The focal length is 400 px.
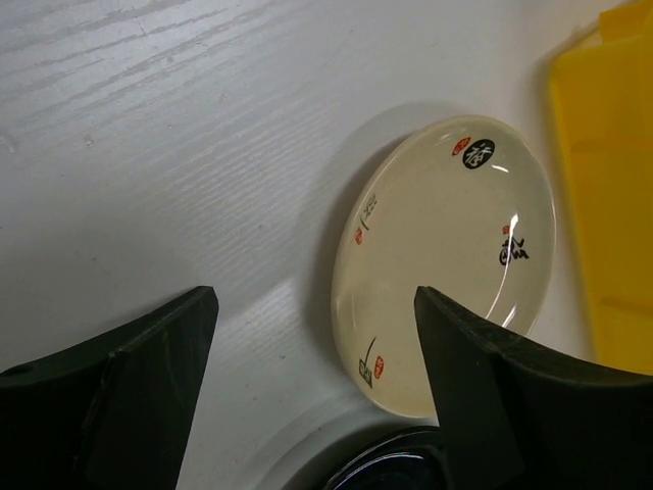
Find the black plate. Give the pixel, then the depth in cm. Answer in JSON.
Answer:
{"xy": [407, 472], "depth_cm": 21.6}

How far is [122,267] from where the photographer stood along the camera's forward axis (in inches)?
5.22

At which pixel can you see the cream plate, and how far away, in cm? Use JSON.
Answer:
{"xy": [450, 261], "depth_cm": 20.7}

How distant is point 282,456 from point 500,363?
13.8 cm

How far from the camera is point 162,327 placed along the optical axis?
0.334 ft

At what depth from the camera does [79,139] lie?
0.391 ft

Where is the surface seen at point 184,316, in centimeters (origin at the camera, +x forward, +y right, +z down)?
(11.6, -4.2, 1.9)

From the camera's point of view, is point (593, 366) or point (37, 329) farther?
point (37, 329)

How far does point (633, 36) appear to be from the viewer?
0.196 metres

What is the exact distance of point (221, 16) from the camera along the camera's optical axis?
13.2cm

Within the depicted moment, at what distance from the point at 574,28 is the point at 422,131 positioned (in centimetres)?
13.9

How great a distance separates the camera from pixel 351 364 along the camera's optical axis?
0.571ft

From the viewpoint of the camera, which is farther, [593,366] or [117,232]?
[117,232]

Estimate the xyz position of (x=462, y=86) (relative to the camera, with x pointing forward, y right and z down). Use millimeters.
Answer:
(191, 64, -79)

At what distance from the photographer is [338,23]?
153 millimetres

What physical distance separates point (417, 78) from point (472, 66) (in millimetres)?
36

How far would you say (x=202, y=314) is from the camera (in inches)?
5.17

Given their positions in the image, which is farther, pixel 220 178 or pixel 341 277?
pixel 341 277
